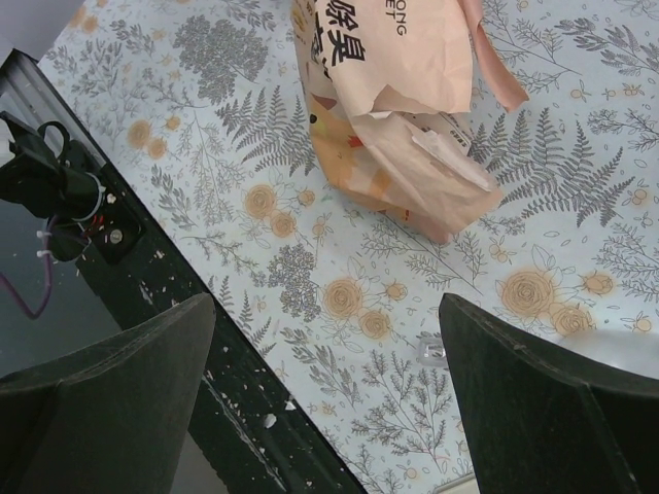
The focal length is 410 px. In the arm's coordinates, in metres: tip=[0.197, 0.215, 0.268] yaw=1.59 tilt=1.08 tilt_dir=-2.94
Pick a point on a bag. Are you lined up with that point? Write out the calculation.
Bag: pixel (385, 64)
Where the gripper would land if lowered straight down: (417, 317)
Gap right in the picture: about 0.009 m (measured parallel to the ground, though from here the point appears left of the landing spot)
Gap up in the picture: about 0.149 m
Picture right, in the arm's axes = (cos(yaw), sin(yaw)) = (cos(1.59), sin(1.59)) = (-0.019, 1.000)
Picture up, in the arm's axes = (-sin(yaw), cos(yaw)) = (-1.000, -0.019)
Move = gap right * picture right + gap up * picture up = 0.009 * (-0.019, 1.000) + 0.149 * (-1.000, -0.019) = (-0.149, 0.006) m
New position = tip + move = (0.197, 0.215) + (-0.149, 0.006) = (0.048, 0.221) m
Distance to move = sqrt((-0.149)^2 + 0.006^2) = 0.149 m
Lined up (within 0.02 m)? 0.149 >= 0.02, so no
